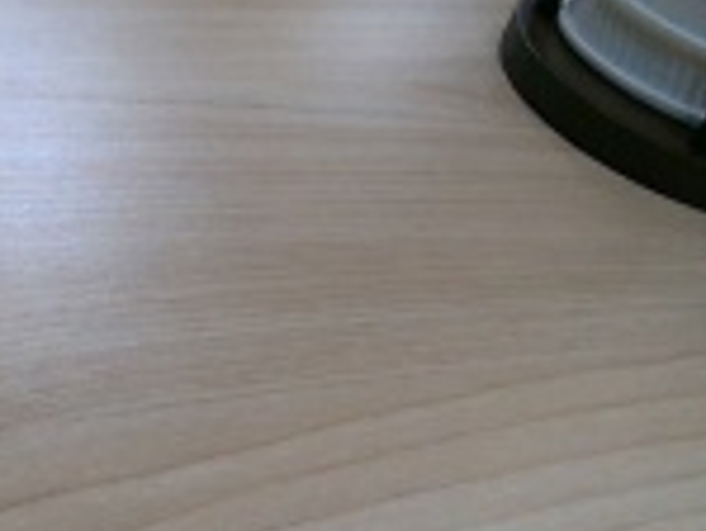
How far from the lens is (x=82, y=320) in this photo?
170 millimetres

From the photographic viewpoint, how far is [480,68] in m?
0.30

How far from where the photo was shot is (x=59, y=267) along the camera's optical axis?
0.584 feet

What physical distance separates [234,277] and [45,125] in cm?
5.5

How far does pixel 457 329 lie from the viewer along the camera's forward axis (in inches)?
7.97

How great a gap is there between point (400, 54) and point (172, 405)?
153 millimetres

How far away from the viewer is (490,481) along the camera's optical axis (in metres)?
0.17

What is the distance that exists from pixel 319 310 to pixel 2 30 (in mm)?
107

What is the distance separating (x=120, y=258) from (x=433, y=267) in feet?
0.21

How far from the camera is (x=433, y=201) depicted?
0.23 meters

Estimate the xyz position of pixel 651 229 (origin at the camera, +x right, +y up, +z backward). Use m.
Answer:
(0.067, 0.007, -0.255)

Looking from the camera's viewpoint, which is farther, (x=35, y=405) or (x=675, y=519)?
(x=675, y=519)

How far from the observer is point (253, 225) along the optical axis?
20.6 cm

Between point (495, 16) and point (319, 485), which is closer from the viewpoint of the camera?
point (319, 485)

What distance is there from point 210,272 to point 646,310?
94 millimetres

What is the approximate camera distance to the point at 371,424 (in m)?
0.17

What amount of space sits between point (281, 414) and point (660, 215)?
130 millimetres

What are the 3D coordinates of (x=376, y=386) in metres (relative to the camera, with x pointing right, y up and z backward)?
(0.004, -0.021, -0.182)

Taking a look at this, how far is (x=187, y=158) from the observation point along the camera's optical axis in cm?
21.7

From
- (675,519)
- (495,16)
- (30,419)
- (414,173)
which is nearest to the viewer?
(30,419)

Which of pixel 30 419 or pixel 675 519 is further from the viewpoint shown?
pixel 675 519

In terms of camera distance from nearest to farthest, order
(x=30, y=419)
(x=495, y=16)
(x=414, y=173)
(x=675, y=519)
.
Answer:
(x=30, y=419) < (x=675, y=519) < (x=414, y=173) < (x=495, y=16)

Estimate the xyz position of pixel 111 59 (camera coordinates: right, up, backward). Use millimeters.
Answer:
(-57, 48, -240)
